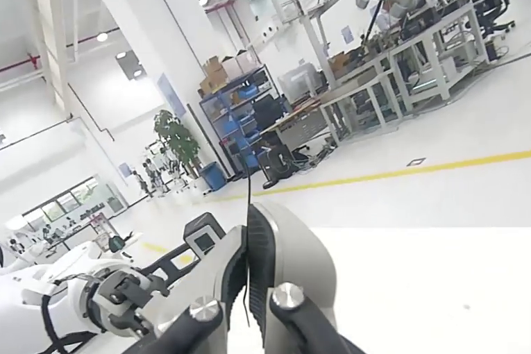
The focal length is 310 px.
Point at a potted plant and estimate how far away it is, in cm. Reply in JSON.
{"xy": [171, 130], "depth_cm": 548.8}
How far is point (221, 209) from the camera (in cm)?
427.4
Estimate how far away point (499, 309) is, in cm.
36.9
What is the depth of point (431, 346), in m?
0.38
